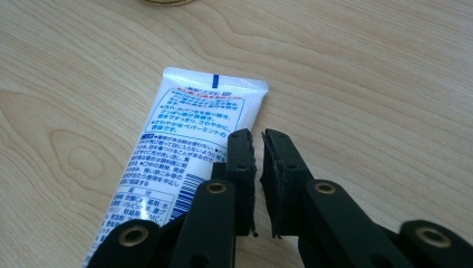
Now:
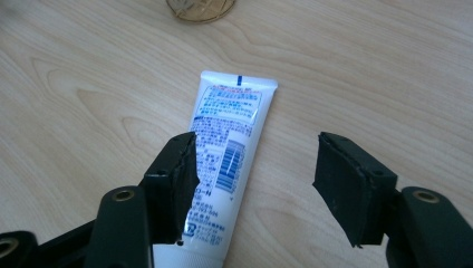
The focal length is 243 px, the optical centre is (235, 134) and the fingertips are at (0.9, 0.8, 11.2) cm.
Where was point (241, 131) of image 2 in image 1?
[208, 159]
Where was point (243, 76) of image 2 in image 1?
[221, 75]
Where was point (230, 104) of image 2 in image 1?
[196, 116]
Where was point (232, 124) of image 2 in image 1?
[196, 148]
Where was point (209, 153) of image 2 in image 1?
[152, 197]
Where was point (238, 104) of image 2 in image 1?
[208, 116]
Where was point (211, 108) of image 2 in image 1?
[167, 122]
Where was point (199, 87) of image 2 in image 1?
[158, 90]
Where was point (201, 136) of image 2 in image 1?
[145, 167]
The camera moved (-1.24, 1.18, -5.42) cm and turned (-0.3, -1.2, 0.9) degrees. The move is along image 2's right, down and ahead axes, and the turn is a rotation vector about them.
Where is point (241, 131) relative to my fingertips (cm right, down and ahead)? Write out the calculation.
Same point in image 1: (208, 159)
Lens distortion: small
Without the rotation = (208, 159) rotated by (0.3, 1.2, -0.9) degrees = (214, 158)
Shift in x = 214 − 241 = -27 px
Pixels from centre = 214 − 235 = -21 px
Depth = (focal length × move right − pixels from centre × move ahead) / shift = (243 × (-1.24) − (-21) × (-5.42)) / (-27) = (-301.32 − 113.82) / (-27) = -415.14 / (-27) = 15.4 cm
Right of the camera = (x − centre x) × depth / focal length = (241 − 235) × 15.4 / 243 = 0.4 cm
Down from the camera = (y − centre y) × depth / focal length = (131 − 134) × 15.4 / 243 = -0.2 cm
Offset = (right, down, depth) − fingertips = (0.4, -0.2, 15.4) − (0.9, 0.8, 11.2) = (-0.5, -1.0, 4.2) cm
Is that point where the fingertips would close? no
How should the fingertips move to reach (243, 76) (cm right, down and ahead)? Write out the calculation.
Same point in image 1: (221, 75)
Lens distortion: small
Without the rotation = (221, 75) rotated by (0.3, 1.2, -0.9) degrees = (225, 74)
Shift in x = 225 − 243 = -18 px
Pixels from centre = 225 − 235 = -10 px
Depth = (focal length × move right − pixels from centre × move ahead) / shift = (243 × (-1.24) − (-10) × (-5.42)) / (-18) = (-301.32 − 54.2) / (-18) = -355.52 / (-18) = 19.8 cm
Right of the camera = (x − centre x) × depth / focal length = (243 − 235) × 19.8 / 243 = 0.7 cm
Down from the camera = (y − centre y) × depth / focal length = (76 − 134) × 19.8 / 243 = -4.7 cm
Offset = (right, down, depth) − fingertips = (0.7, -4.7, 19.8) − (0.9, 0.8, 11.2) = (-0.2, -5.5, 8.6) cm
Is that point where the fingertips would close? no
